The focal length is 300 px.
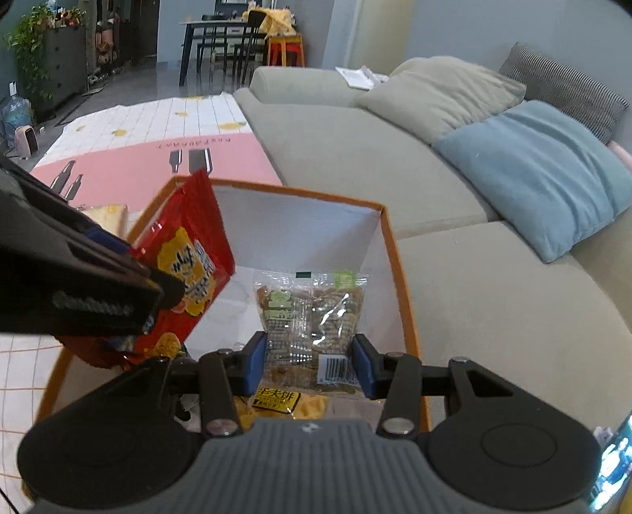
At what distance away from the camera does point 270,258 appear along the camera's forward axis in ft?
1.087

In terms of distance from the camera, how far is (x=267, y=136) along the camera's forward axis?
64.9 centimetres

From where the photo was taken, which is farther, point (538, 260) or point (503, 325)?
point (538, 260)

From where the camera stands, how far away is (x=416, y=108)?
2.517 ft

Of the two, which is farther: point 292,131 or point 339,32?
point 339,32

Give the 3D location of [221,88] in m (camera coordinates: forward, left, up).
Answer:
(2.606, 0.951, 1.717)

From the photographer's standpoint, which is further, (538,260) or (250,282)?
(538,260)

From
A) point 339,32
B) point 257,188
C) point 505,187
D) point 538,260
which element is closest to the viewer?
point 257,188

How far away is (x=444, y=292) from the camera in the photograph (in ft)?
1.202

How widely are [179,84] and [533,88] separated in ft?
10.344

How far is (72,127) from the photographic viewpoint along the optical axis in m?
0.638

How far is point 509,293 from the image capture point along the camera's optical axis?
37.5cm

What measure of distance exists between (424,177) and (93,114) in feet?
3.345

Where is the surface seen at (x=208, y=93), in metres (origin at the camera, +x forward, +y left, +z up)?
(2.423, 1.010, 1.560)

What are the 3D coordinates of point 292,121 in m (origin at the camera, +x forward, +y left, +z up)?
(0.744, 0.060, 0.361)

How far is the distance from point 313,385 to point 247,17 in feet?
10.939

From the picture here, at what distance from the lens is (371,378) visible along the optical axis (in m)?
0.092

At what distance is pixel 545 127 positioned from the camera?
0.531m

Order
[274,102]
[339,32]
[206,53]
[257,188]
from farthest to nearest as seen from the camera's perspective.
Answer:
[206,53]
[339,32]
[274,102]
[257,188]

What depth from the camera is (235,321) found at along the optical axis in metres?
0.290

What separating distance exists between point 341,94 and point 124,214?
92.1cm

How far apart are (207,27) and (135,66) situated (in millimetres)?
2376

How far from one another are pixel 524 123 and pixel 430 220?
1.492 ft
